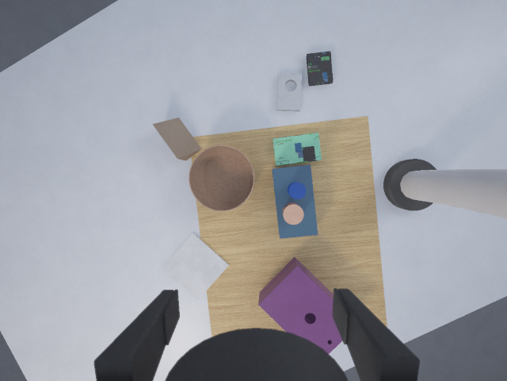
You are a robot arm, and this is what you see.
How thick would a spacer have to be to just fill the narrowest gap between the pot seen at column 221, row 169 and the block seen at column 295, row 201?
approximately 30mm
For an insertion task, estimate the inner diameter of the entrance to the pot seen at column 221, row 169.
approximately 106mm
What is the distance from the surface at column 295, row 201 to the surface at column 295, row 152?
approximately 91mm
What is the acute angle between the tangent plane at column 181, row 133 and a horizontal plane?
approximately 53 degrees
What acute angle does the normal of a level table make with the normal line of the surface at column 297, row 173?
approximately 0 degrees
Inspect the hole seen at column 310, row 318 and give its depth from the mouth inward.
approximately 18mm
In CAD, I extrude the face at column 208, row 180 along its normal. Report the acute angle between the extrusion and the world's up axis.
approximately 0 degrees
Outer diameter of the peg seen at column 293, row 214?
approximately 32mm
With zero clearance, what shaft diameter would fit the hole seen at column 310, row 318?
approximately 19mm
